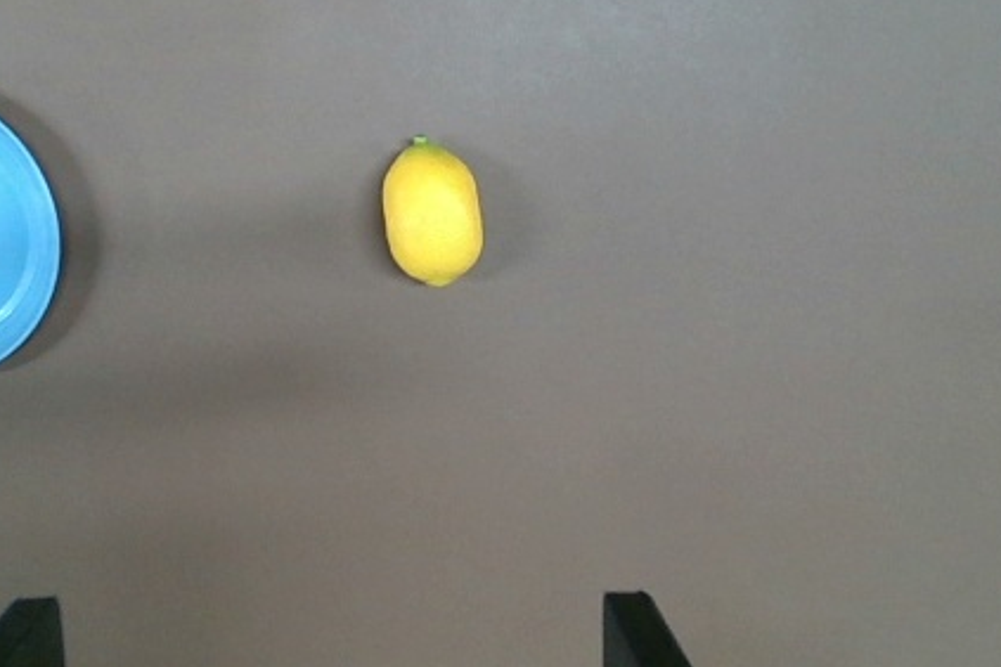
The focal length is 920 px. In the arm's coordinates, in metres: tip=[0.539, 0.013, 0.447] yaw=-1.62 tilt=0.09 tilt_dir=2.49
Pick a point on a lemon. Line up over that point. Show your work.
Lemon: pixel (434, 232)
Where the gripper would land: (403, 249)
Error right in the image ~ 0.018 m
Error up in the image ~ 0.011 m
Image right, in the arm's axes = (cos(yaw), sin(yaw)) = (cos(-1.62), sin(-1.62)) = (-0.049, -0.999)
Image up, in the arm's axes = (-sin(yaw), cos(yaw)) = (0.999, -0.049)
Move = error right * image right + error up * image up = 0.018 * (-0.049, -0.999) + 0.011 * (0.999, -0.049) = (0.010, -0.019) m
Target = tip + move = (0.539, 0.013) + (0.010, -0.019) = (0.549, -0.006) m
Length of the move = sqrt(0.010**2 + (-0.019)**2) = 0.021 m
Lined up before moving (within 0.02 m)? 0.021 >= 0.02, so no
